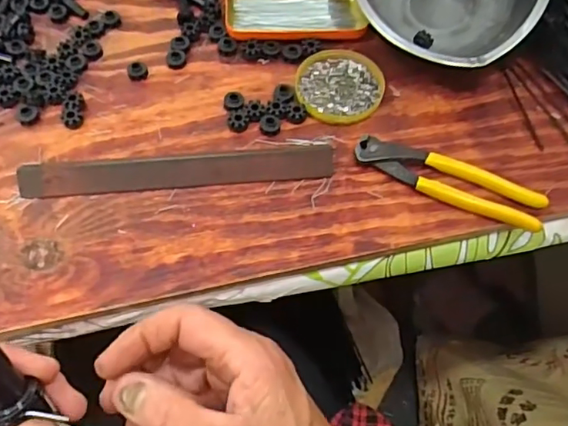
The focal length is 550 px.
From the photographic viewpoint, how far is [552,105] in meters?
0.537

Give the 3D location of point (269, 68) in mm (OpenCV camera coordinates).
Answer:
(-14, -145, 545)

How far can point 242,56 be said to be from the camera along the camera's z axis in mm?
553

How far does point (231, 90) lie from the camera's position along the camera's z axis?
1.737 feet

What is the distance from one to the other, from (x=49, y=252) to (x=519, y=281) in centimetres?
97.7

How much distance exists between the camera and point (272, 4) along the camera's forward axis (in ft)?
1.927

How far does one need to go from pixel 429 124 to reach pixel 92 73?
0.332m

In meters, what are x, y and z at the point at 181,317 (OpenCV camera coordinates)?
(-0.048, 0.050, 0.258)

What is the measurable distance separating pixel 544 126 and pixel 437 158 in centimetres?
12.4

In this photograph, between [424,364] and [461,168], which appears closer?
[461,168]

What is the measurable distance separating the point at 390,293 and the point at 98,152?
2.749 feet

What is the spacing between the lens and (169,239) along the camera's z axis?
0.447 meters

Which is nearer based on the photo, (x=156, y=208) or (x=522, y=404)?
(x=156, y=208)

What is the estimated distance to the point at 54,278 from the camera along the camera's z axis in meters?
0.431

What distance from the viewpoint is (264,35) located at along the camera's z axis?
1.831ft

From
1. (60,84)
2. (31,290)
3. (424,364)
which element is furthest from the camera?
(424,364)

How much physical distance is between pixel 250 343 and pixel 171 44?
38.9 centimetres

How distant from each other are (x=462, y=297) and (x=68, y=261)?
901mm

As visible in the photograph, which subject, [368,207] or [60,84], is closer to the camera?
[368,207]

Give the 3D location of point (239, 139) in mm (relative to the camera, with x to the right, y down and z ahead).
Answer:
(-41, -68, 504)

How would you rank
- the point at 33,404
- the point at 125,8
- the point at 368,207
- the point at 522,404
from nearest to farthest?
the point at 33,404, the point at 368,207, the point at 125,8, the point at 522,404

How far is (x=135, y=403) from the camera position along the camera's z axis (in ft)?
0.804

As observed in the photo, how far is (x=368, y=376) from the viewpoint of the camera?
1122 mm
